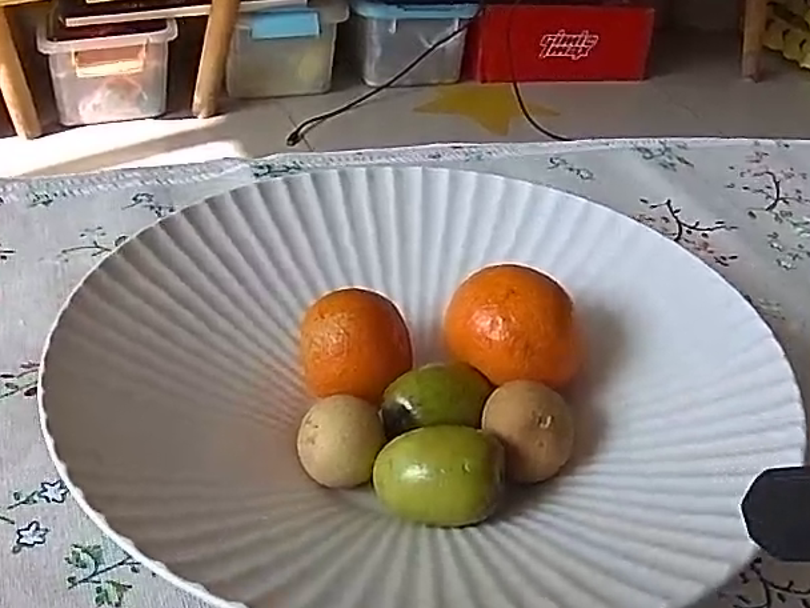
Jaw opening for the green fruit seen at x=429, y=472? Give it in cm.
3.4
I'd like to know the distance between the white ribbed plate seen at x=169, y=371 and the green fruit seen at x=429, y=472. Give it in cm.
8.5
